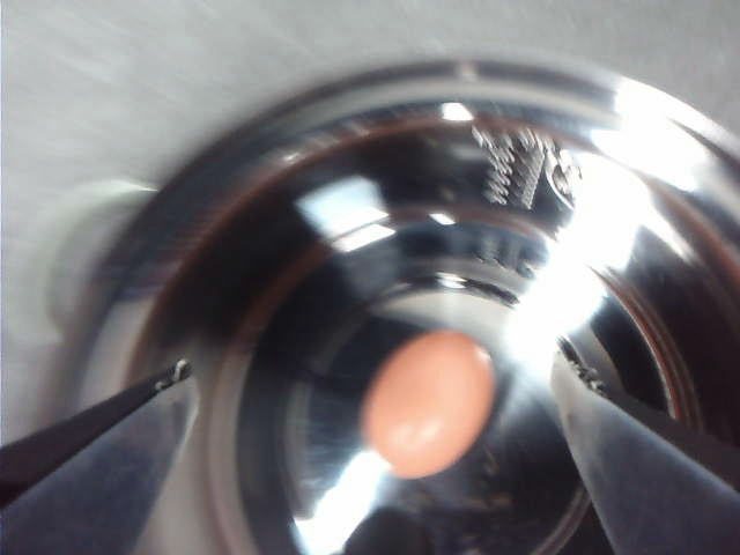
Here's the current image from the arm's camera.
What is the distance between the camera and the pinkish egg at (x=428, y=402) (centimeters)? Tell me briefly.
About 18.7 cm.
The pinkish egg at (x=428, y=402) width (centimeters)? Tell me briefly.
Looks like 5.5 cm.
